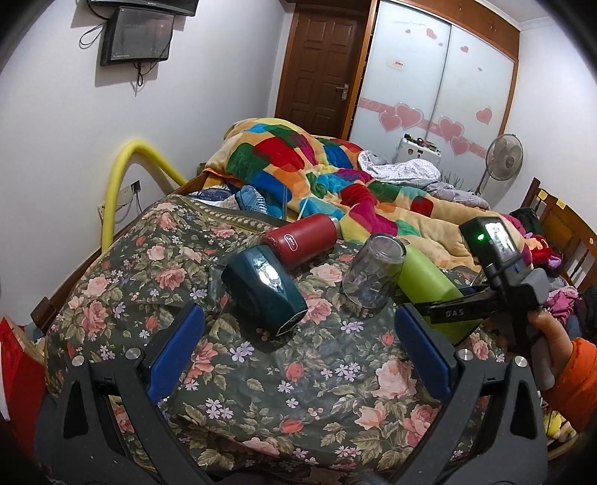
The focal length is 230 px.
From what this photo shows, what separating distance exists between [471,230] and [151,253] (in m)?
0.470

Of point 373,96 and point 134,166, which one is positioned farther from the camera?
point 373,96

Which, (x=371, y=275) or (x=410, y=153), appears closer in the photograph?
(x=371, y=275)

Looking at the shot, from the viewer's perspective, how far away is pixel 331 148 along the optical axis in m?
0.988

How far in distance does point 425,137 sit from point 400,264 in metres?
2.123

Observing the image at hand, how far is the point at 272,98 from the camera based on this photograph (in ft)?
8.242

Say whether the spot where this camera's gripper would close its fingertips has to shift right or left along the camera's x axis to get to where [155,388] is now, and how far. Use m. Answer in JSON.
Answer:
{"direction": "left", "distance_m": 0.052}

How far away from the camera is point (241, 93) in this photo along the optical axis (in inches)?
72.64

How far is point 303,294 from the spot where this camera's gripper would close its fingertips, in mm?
180

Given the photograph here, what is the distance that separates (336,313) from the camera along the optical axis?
0.948 ft

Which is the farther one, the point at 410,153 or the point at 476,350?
the point at 410,153

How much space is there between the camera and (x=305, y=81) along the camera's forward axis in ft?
7.492

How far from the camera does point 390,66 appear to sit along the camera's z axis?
1522 millimetres

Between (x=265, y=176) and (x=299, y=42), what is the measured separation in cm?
256.6

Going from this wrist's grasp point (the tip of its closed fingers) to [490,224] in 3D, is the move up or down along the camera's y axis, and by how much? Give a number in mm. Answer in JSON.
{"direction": "up", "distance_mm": 51}

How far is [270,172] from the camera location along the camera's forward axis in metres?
0.666

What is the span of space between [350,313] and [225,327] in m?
0.161

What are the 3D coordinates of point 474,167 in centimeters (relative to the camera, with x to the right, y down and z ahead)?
(177.8, -73.5, 173.2)

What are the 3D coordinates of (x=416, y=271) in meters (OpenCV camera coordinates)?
(0.166, 0.044, 0.292)

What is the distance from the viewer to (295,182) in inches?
26.69

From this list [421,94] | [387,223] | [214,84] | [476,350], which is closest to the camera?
[476,350]

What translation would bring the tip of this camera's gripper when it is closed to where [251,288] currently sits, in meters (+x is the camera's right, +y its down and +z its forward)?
(-0.049, 0.016, 0.101)

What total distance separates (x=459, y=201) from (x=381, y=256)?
728 mm

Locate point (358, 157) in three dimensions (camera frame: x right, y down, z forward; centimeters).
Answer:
(28.7, -39.8, 103.1)

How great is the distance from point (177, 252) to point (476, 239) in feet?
1.449

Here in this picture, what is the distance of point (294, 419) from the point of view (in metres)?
0.176

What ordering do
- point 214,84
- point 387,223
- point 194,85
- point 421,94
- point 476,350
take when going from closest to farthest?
1. point 476,350
2. point 387,223
3. point 194,85
4. point 214,84
5. point 421,94
